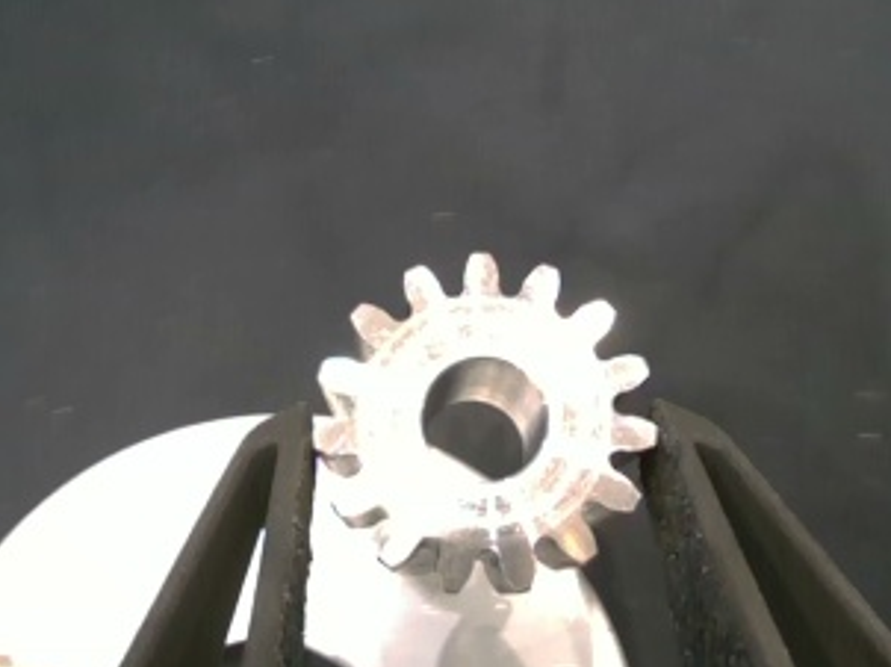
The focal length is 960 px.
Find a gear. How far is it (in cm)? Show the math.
Pixel: (488, 349)
Endpoints: (317, 423), (650, 423)
Size in the image = 650 − 317 = 333 px
Physical size ≈ 4.0 cm
Depth = focal length × physical size / size in the image = 960 × 4.0 / 333 = 11.5 cm
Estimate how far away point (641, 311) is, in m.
0.194
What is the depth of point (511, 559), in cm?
11.0
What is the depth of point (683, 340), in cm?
19.2
